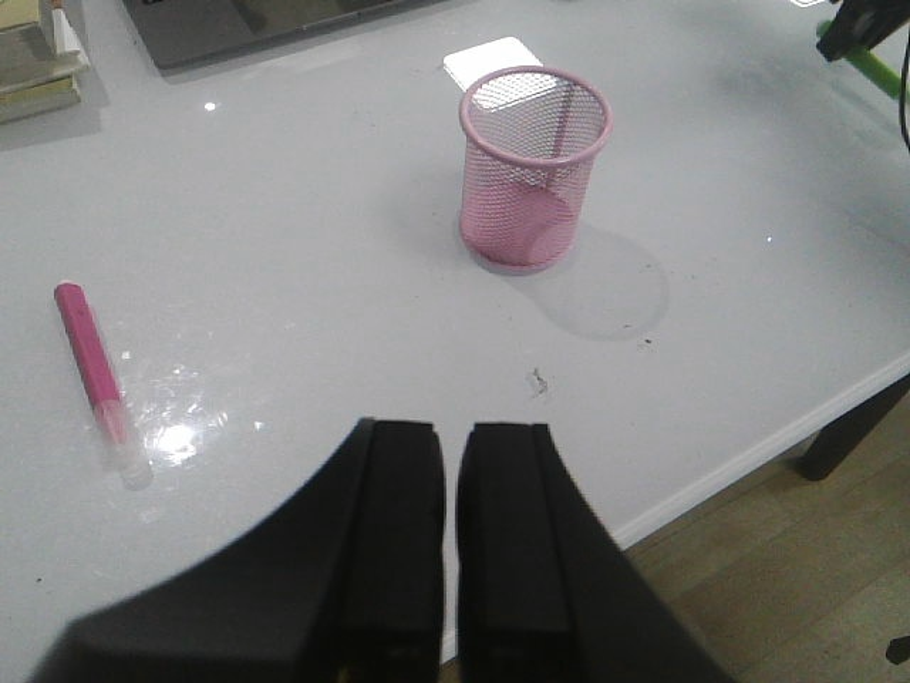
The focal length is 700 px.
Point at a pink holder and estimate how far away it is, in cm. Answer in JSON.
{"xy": [535, 121], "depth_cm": 44.9}
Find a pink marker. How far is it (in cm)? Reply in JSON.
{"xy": [100, 383], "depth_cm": 39.1}
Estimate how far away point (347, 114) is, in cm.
55.2
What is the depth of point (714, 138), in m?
0.547
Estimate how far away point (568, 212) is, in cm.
42.8
